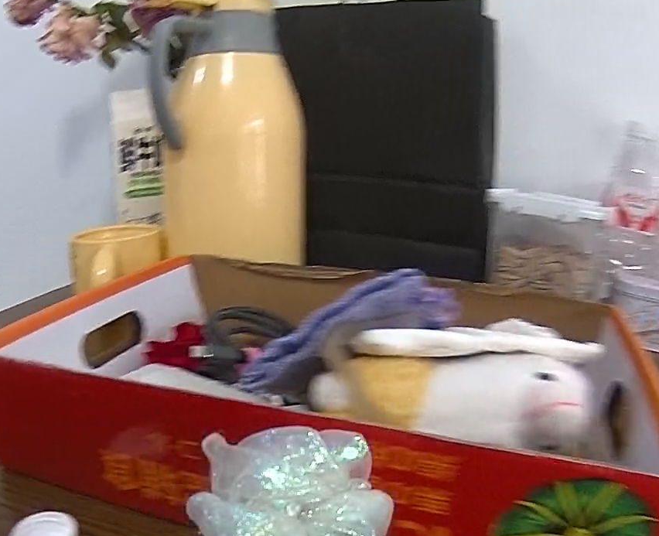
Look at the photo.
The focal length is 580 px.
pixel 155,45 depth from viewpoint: 47.1 centimetres.
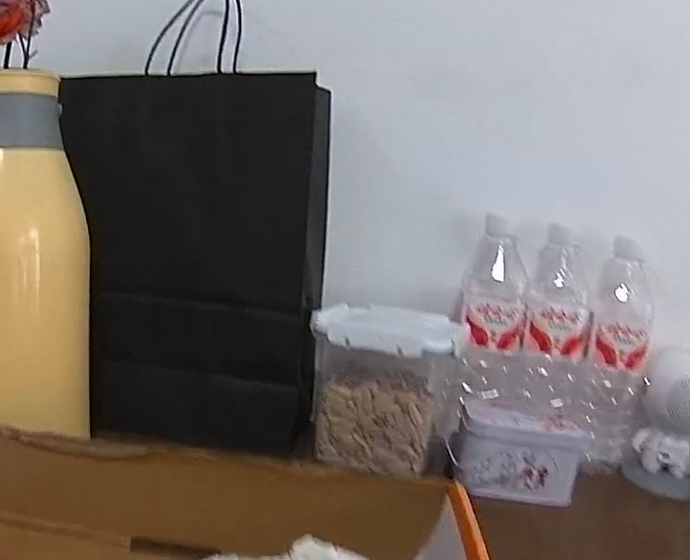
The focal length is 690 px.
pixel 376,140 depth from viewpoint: 67.1 centimetres.
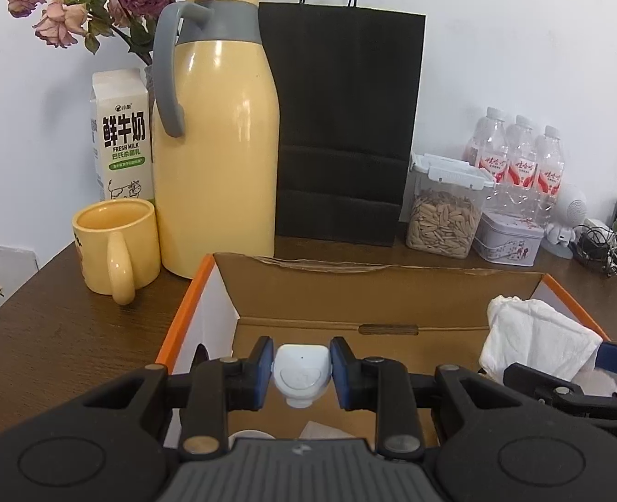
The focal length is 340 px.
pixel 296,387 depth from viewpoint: 12.0 centimetres.
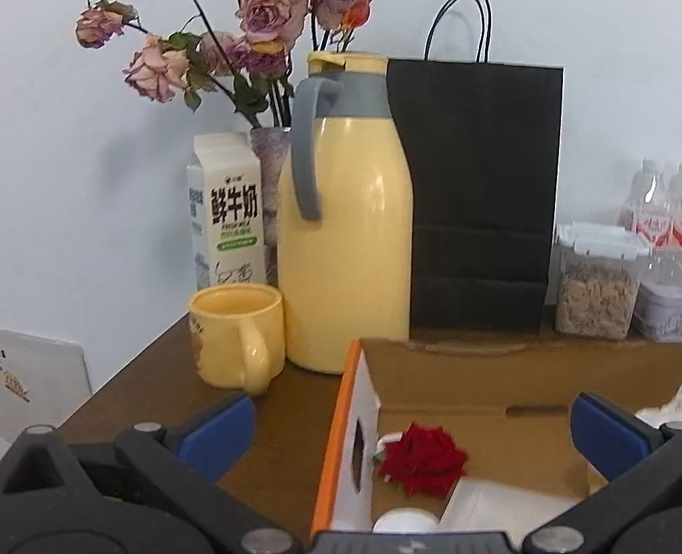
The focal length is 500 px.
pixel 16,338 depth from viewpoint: 93.8 centimetres.
